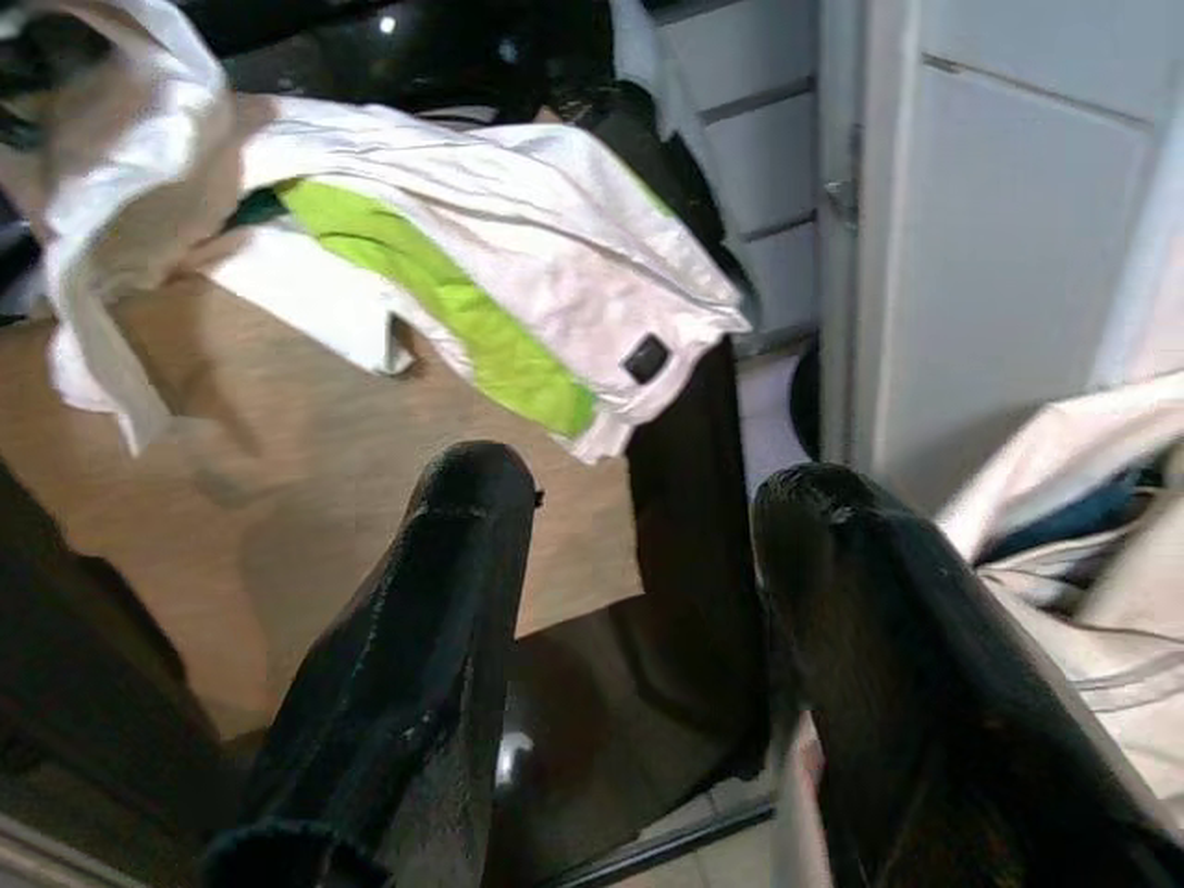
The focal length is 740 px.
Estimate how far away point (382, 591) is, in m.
0.07
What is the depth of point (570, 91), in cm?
41.2
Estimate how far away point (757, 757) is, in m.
0.85
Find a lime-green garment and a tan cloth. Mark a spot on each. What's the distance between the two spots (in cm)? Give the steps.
Lime-green garment: pixel (520, 374), depth ≈ 40.6 cm
Tan cloth: pixel (248, 522), depth ≈ 43.2 cm
Offset across the image ≈ 18.2 cm
Depth offset = 43.2 − 40.6 = 2.6 cm
Straight-line distance = √(offset across the image² + depth offset²) = √(18.2² + 2.6²) = 18.4 cm
